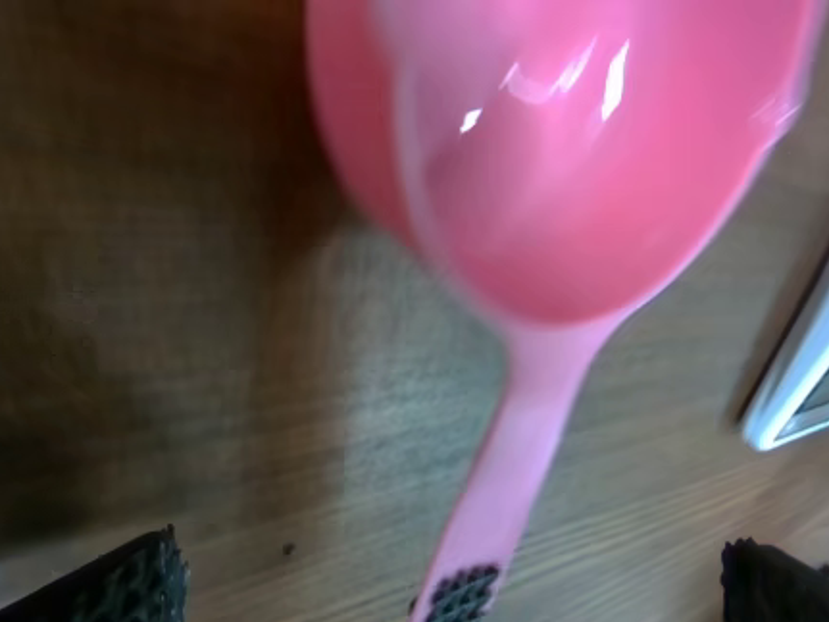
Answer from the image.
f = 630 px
The pink plastic scoop sits 73mm from the gripper's fingertips.
